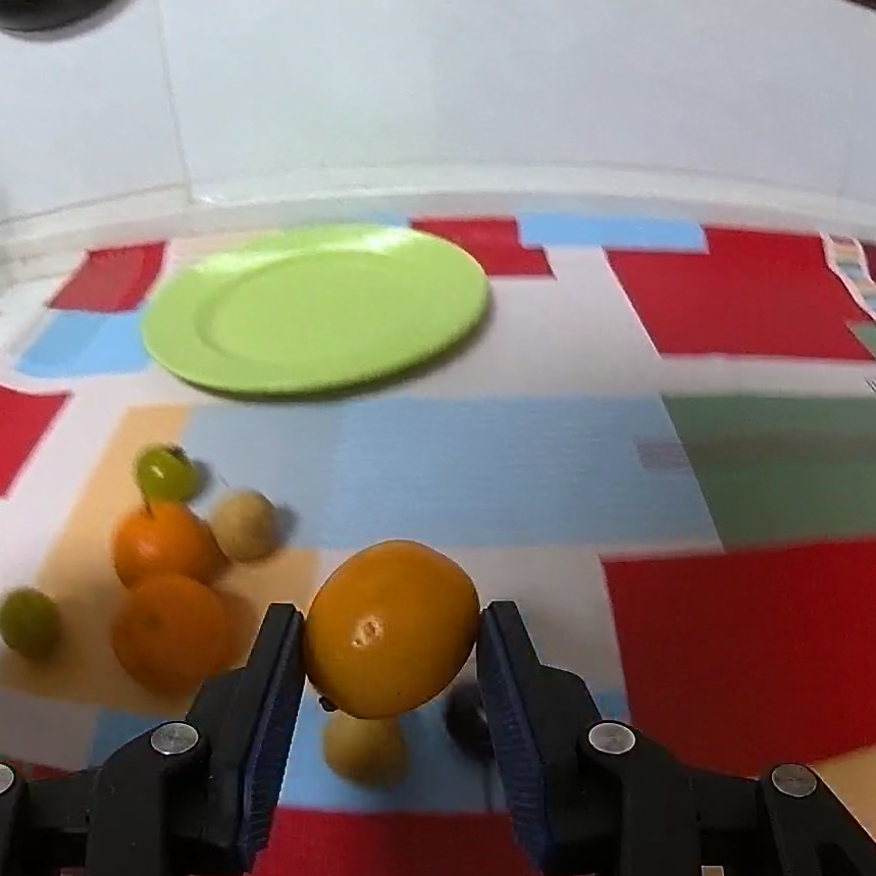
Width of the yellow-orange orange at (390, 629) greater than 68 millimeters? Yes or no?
No

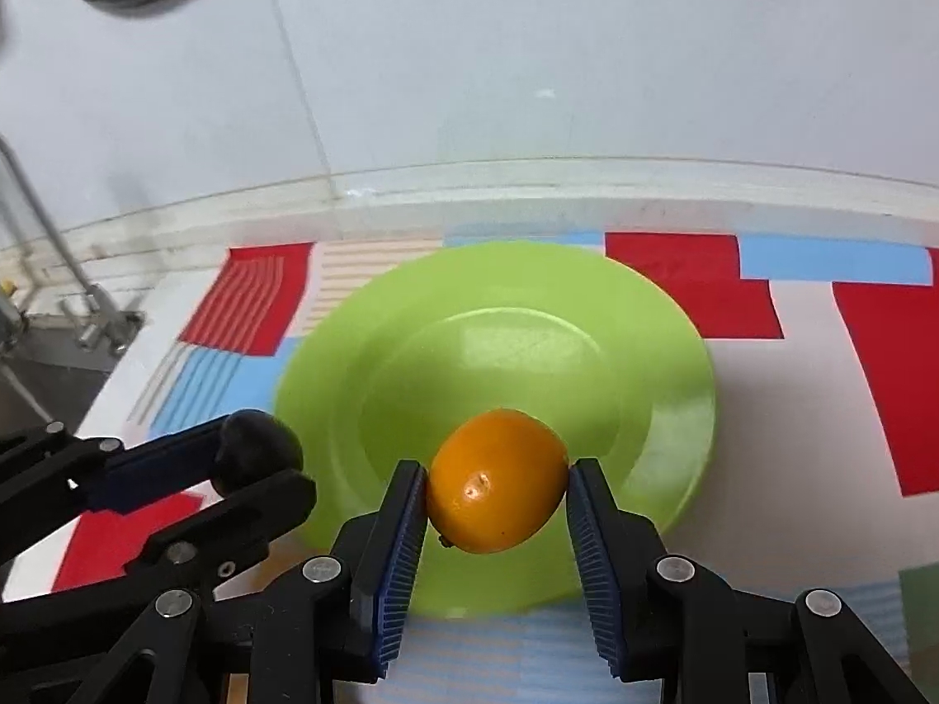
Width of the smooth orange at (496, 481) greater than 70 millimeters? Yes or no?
No

